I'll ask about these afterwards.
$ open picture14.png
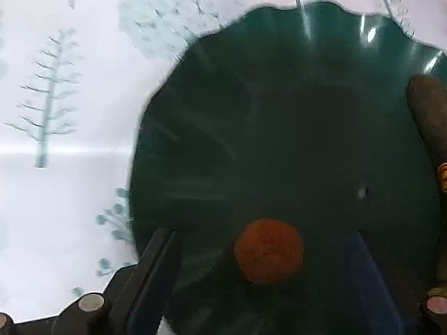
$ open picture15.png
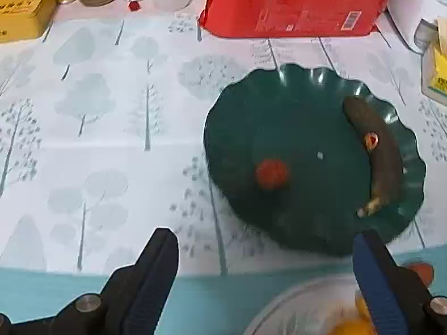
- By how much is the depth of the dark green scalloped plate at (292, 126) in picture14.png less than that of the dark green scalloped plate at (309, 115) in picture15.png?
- 20.7 cm
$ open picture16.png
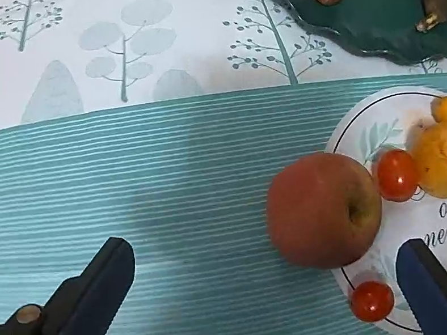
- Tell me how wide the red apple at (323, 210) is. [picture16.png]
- 6.6 cm
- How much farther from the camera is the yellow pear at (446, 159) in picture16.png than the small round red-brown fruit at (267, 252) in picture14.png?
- 5.7 cm
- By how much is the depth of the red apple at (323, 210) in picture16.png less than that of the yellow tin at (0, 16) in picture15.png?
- 20.8 cm
